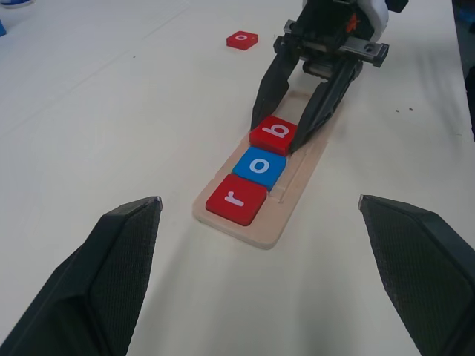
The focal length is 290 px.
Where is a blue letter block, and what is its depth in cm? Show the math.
Pixel: (260, 166)
Endpoints: (241, 156), (279, 175)
Span in the image = √((279 − 241)² + (175 − 156)²) = 42 px
Actual span ≈ 3.2 cm
Distance from the camera = focal length × actual span / span in the image = 290 × 3.2 / 42 = 22.1 cm
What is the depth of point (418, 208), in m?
0.082
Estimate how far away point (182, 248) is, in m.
0.187
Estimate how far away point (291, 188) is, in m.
0.210
